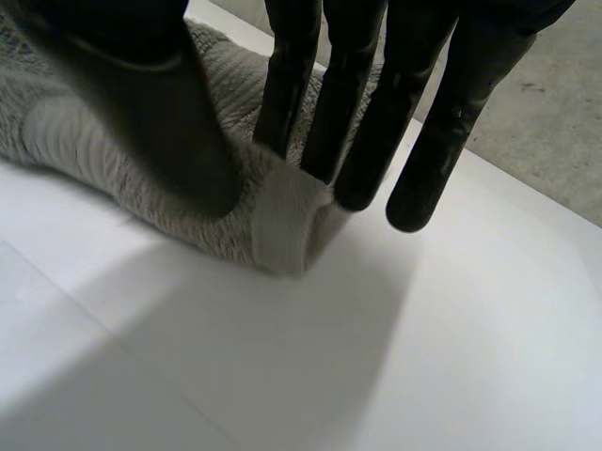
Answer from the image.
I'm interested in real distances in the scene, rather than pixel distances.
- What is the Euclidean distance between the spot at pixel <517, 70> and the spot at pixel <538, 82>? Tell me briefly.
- About 3.0 cm.
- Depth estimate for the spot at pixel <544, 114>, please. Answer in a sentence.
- The spot at pixel <544, 114> sits about 48.9 cm away.
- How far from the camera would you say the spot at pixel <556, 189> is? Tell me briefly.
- Around 51.2 cm.
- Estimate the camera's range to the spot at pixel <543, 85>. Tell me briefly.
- About 47.9 cm from the camera.
